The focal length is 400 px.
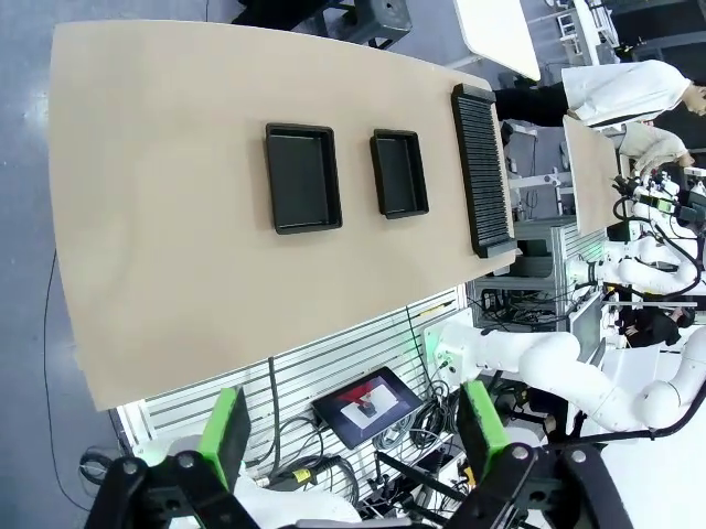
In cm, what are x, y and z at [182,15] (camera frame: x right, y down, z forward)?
(-68.8, -107.9, 133.1)

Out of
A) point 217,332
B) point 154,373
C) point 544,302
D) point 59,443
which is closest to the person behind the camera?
point 154,373

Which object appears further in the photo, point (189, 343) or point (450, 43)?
point (450, 43)

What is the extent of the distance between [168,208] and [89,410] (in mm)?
1107

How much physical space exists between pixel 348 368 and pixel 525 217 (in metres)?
2.538

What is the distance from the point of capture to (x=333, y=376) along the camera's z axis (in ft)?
3.004

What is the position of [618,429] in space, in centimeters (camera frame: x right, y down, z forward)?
(64.9, 37.4, 74.4)

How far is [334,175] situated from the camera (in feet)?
2.368

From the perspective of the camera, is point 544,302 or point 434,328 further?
point 544,302

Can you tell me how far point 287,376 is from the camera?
831 mm

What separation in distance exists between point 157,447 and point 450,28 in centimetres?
306.3

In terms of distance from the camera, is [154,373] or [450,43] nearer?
[154,373]

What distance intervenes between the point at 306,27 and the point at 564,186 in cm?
268.6

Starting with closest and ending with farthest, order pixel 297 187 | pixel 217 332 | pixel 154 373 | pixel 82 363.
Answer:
pixel 82 363 < pixel 154 373 < pixel 217 332 < pixel 297 187

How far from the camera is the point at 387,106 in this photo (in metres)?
0.895

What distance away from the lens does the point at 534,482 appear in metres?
0.089

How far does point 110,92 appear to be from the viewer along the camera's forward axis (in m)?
0.481

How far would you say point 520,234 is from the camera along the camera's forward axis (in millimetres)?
2099

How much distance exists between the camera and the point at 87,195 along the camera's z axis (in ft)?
1.536

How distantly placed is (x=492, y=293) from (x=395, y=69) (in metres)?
1.783

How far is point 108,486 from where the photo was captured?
76mm

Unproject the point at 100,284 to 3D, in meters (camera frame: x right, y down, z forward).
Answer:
(-0.344, 0.017, 0.487)

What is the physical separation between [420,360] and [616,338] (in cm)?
200.8
